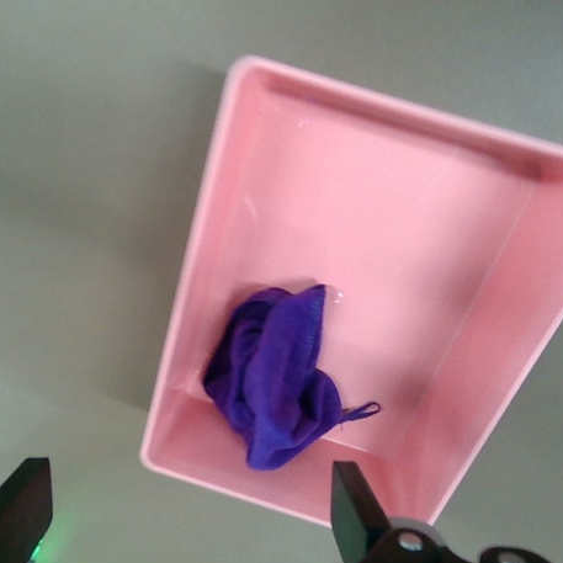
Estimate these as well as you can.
To be in line with the cloth at 272,376, the fingertips should slide 1.9 inches to the right.
The forward distance from the fingertips along the approach axis to the cloth at 272,376 is 8.4 inches.
